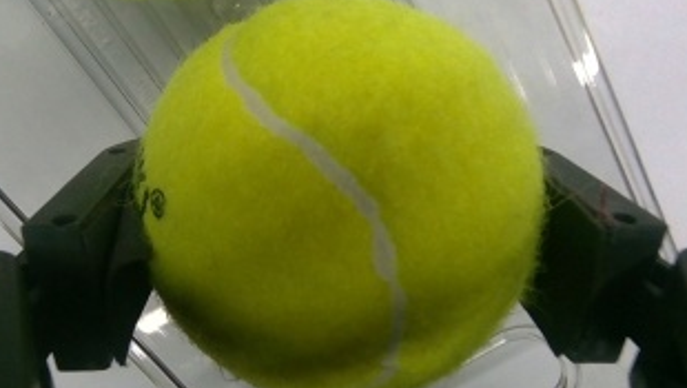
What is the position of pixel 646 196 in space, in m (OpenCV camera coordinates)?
(0.105, 0.001, 0.177)

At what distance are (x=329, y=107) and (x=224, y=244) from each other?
1.00 inches

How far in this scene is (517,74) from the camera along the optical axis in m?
0.155

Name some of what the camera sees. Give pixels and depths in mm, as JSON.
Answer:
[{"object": "tennis ball", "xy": [344, 194], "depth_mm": 69}]

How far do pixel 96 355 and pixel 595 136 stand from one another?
0.525 ft

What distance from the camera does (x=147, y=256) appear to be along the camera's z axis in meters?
0.078

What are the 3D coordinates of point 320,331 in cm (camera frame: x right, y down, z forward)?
(-0.4, 2.0, 7.0)

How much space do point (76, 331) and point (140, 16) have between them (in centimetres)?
9.4

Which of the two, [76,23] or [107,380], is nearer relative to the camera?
[76,23]

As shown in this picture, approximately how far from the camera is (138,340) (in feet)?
0.540

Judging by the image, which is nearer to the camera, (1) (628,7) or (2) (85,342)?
(2) (85,342)

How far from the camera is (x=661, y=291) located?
3.06 inches

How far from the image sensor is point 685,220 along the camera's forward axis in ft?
0.600

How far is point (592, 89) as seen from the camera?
0.161 m

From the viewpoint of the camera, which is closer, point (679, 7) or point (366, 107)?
point (366, 107)

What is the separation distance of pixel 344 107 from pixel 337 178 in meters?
0.010

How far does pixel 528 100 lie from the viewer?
0.159 m

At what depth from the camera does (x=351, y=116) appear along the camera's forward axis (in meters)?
0.068
